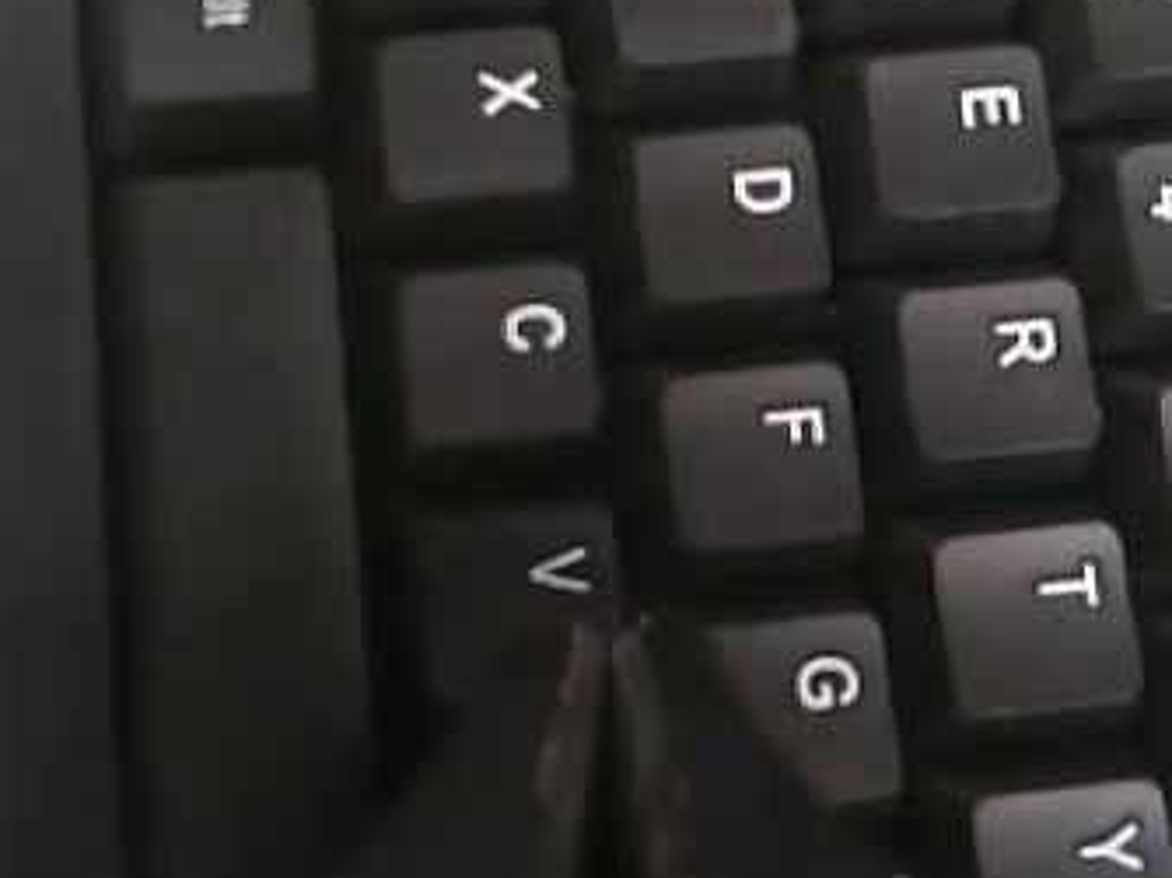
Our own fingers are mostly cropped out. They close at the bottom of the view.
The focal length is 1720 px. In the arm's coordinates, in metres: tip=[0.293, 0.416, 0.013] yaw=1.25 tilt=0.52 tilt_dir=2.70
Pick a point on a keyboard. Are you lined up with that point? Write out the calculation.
Keyboard: at (900, 138)
Where the gripper would land: (597, 833)
Error right in the picture ≈ 0.023 m
Error up in the picture ≈ 0.053 m
Picture right, in the arm's axes = (cos(yaw), sin(yaw)) = (cos(1.25), sin(1.25)) = (0.315, 0.949)
Picture up, in the arm's axes = (-sin(yaw), cos(yaw)) = (-0.949, 0.315)
Move = error right × picture right + error up × picture up = 0.023 × (0.315, 0.949) + 0.053 × (-0.949, 0.315) = (-0.043, 0.039) m
New position = tip + move = (0.293, 0.416) + (-0.043, 0.039) = (0.250, 0.455) m
Distance to move = √((-0.043)² + 0.039²) = 0.058 m
Lined up (within 0.02 m)? 0.058 ≥ 0.02, so no
